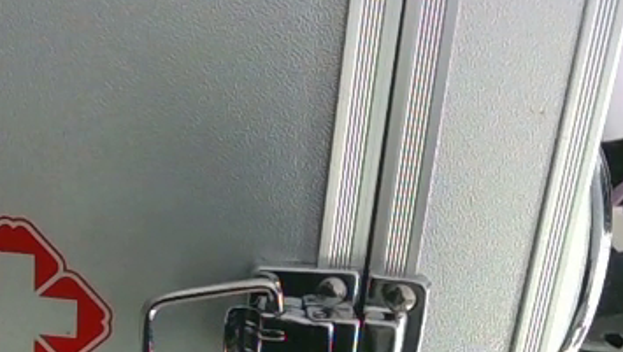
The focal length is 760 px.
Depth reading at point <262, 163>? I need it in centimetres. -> The distance from the camera to point <262, 163> comes out to 13.2 cm.
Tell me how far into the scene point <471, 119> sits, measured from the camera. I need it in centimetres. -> The estimated depth of point <471, 119> from the camera is 13.3 cm.
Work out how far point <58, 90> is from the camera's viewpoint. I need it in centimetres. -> The estimated depth of point <58, 90> from the camera is 13.2 cm.
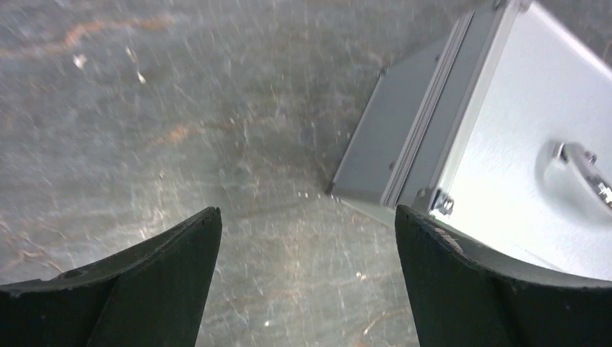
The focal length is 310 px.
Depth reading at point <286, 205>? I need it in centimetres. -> The distance from the camera to point <286, 205> comes out to 31.2 cm.
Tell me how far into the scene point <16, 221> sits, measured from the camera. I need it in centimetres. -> The estimated depth of point <16, 221> from the camera is 24.6 cm.
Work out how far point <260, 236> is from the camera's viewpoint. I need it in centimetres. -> The estimated depth of point <260, 236> from the camera is 30.5 cm.
